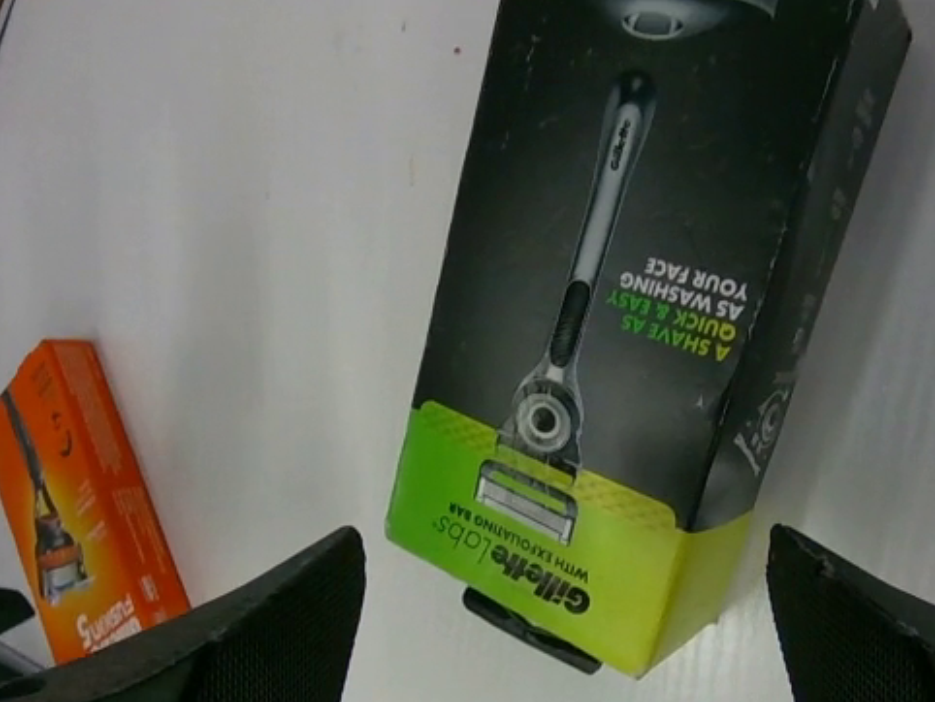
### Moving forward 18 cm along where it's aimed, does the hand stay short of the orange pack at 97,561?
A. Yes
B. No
B.

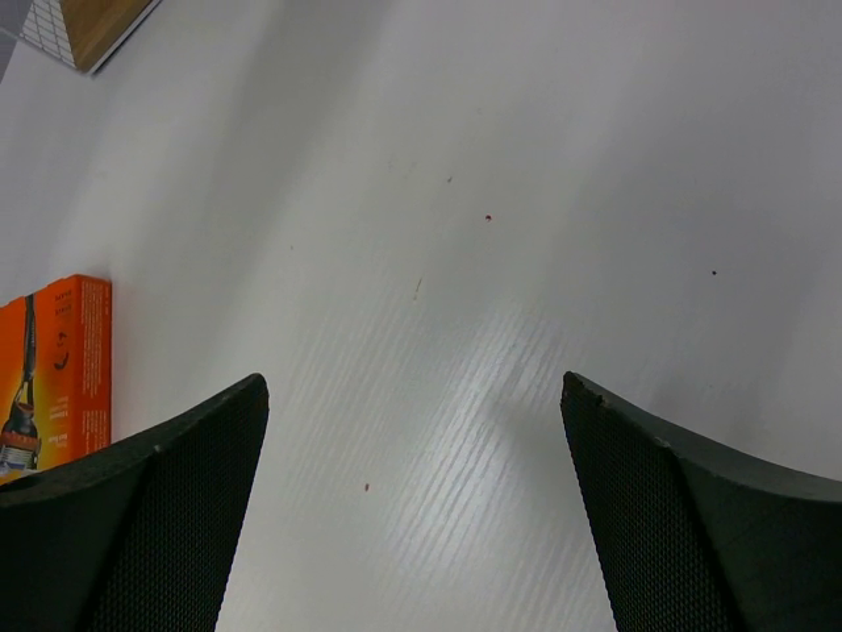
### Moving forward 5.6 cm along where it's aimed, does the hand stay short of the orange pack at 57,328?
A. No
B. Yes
B.

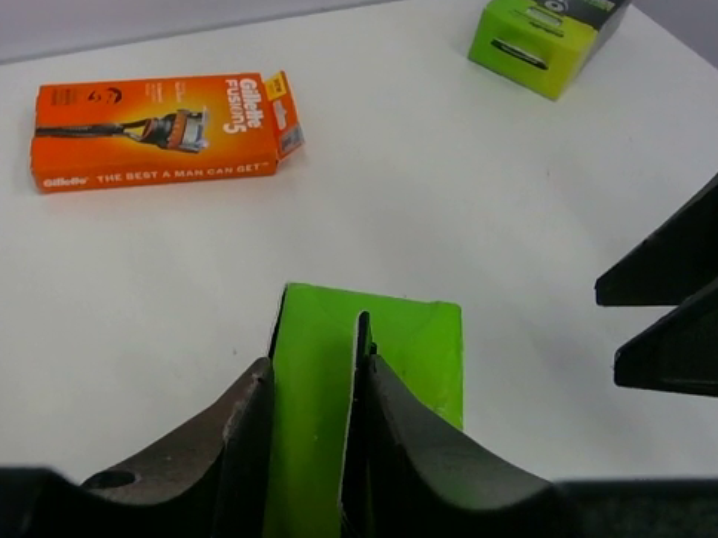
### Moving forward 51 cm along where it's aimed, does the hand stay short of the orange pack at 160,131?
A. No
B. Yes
A.

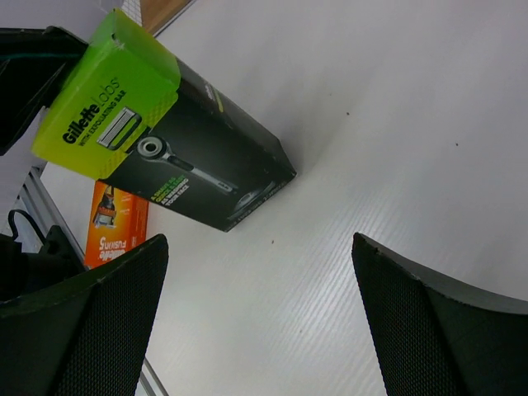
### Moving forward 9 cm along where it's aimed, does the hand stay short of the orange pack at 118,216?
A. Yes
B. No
A.

